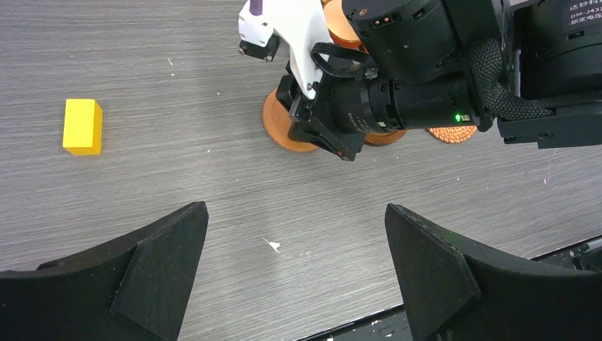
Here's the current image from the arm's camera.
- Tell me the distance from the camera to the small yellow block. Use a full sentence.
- The distance between the lens and the small yellow block is 292mm.
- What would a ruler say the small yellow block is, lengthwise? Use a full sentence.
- Taking its longest dimension, the small yellow block measures about 55mm.
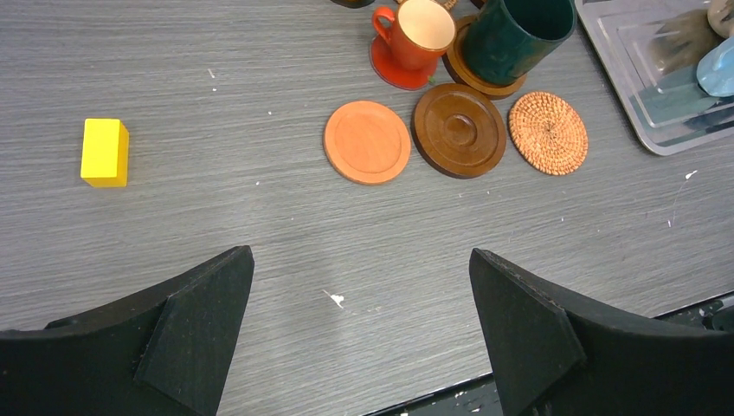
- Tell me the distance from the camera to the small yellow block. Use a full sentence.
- The distance between the lens and the small yellow block is 295mm.
